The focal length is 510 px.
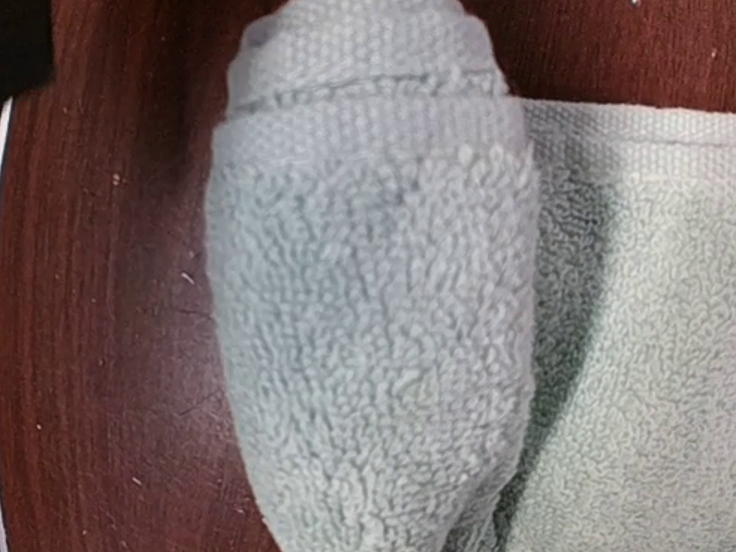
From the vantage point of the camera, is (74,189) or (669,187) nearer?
(669,187)

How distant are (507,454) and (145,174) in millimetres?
101

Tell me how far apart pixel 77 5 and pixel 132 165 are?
57 mm

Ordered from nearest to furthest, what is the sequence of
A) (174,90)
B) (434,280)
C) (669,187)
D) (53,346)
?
(434,280) < (669,187) < (174,90) < (53,346)

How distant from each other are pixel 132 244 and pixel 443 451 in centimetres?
9.5

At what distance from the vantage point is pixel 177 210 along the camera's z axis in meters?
0.112

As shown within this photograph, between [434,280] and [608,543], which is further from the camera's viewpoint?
[608,543]

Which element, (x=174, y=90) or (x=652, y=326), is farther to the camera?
(x=174, y=90)

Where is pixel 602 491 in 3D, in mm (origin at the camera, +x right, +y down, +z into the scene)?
(41, 37, 76)

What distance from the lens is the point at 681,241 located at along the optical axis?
0.072 m

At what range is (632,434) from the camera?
0.075 m

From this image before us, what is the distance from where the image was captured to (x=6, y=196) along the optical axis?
13.0 cm

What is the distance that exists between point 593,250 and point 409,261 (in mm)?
40

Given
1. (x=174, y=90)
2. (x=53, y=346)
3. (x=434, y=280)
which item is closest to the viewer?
(x=434, y=280)

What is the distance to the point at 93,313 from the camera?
123mm

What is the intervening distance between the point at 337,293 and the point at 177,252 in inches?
2.90

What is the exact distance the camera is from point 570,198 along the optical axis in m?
0.077

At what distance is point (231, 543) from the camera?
0.120 meters

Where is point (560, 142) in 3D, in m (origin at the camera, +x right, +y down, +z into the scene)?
(0.032, -0.022, 0.079)

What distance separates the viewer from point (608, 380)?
0.076m

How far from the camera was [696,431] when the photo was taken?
0.071 metres

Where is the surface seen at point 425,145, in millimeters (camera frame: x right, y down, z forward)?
(6, -13, 51)

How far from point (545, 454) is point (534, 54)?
73mm
